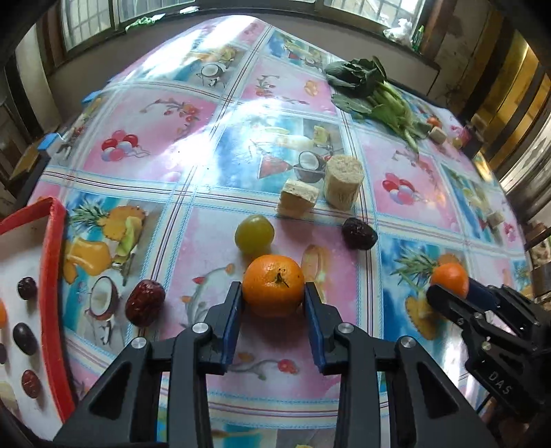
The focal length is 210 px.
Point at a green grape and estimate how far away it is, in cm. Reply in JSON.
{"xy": [254, 234], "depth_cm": 12.9}
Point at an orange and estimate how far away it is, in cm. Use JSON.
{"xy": [273, 292], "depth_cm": 10.2}
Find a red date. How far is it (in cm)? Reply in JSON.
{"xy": [145, 302], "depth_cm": 10.1}
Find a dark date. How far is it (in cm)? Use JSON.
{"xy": [359, 233], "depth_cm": 13.8}
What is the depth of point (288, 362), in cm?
11.0
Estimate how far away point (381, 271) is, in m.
0.143
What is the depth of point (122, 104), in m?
0.170
